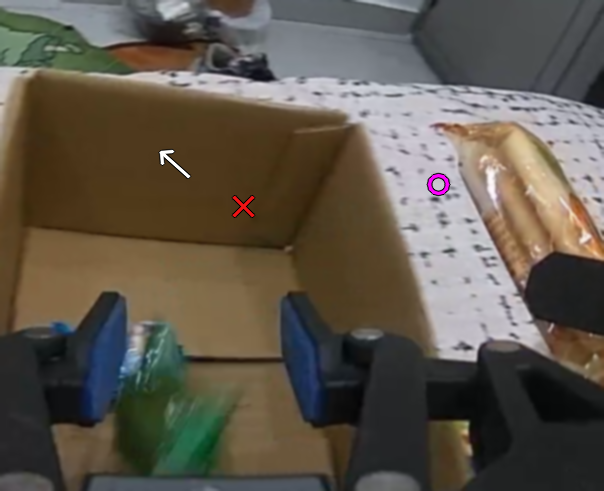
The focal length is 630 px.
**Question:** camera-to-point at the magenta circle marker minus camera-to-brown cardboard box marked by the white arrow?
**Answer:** The gap is 5.8 inches.

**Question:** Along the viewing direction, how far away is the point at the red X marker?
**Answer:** Roughly 12.2 inches.

